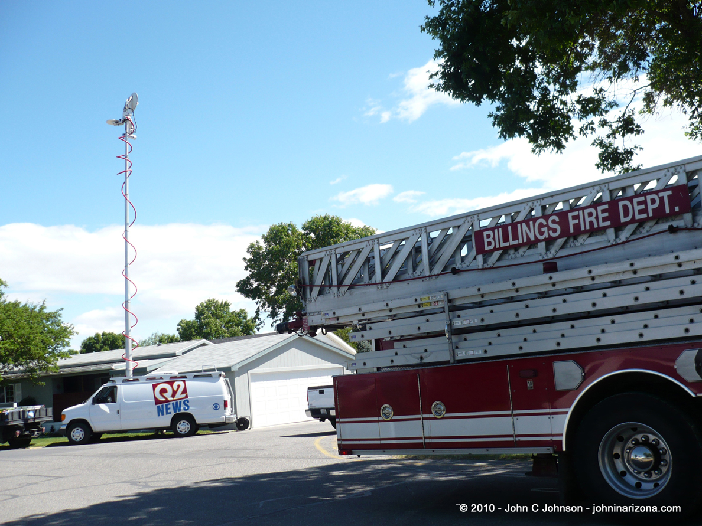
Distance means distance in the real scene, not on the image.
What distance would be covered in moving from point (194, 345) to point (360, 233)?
18034 mm

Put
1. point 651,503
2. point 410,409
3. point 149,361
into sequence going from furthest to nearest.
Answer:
1. point 149,361
2. point 410,409
3. point 651,503

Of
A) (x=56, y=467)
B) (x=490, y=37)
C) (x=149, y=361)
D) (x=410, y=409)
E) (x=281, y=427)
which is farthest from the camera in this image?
(x=149, y=361)

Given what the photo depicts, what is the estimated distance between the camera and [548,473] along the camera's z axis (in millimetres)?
6349

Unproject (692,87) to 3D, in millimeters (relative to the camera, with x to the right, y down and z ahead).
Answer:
(6262, -3220, 11237)

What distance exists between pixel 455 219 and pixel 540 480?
401 cm

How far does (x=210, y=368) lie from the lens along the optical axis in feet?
85.6

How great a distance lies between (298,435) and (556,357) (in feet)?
46.5

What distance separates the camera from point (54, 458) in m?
16.3

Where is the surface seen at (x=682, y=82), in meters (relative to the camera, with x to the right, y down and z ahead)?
(5.94, -3.24, 10.98)

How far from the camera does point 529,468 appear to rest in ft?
32.0

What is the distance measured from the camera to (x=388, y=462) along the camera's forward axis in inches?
469

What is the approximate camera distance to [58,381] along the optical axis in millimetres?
31728

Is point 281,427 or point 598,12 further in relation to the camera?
point 281,427

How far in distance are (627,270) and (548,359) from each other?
1.20 m

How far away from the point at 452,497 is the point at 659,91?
8.67 meters

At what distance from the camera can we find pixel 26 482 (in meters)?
11.8

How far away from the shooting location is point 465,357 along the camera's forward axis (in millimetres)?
7008

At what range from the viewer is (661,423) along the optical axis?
553cm

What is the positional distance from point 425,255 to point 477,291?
0.96 m

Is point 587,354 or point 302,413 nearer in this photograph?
point 587,354

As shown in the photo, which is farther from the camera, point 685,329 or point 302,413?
point 302,413

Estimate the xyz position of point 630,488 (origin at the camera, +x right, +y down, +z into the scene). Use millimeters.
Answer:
(2633, 2124, 5763)
